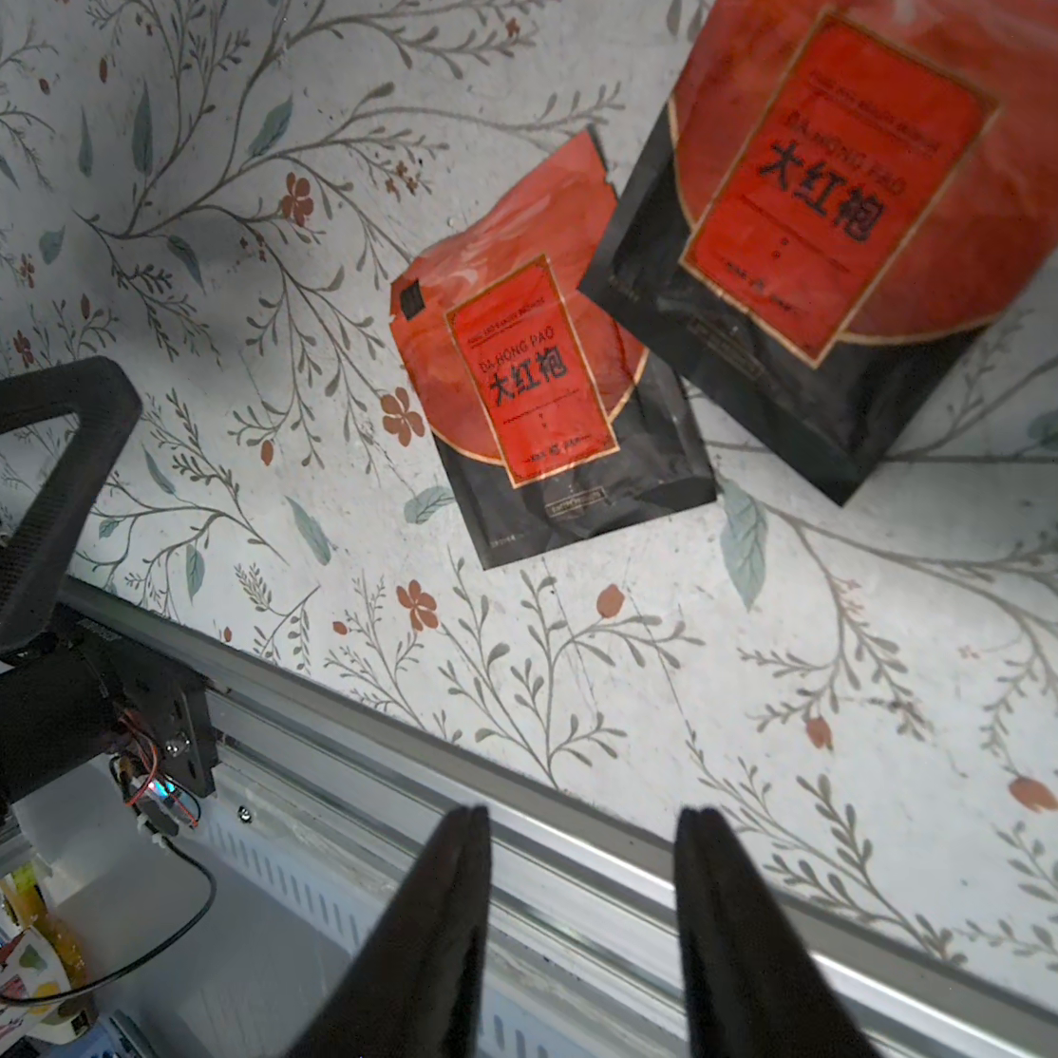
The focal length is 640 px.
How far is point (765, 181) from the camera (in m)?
0.131
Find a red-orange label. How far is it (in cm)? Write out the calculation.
Pixel: (865, 134)
Opposite edges: (751, 136), (909, 237)
Apparent size = √((909 - 751)² + (237 - 136)²) = 188 px
Physical size ≈ 3.6 cm
Distance = focal length × physical size / apparent size = 640 × 3.6 / 188 = 12.3 cm
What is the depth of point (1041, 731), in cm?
13.3
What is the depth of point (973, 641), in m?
0.135
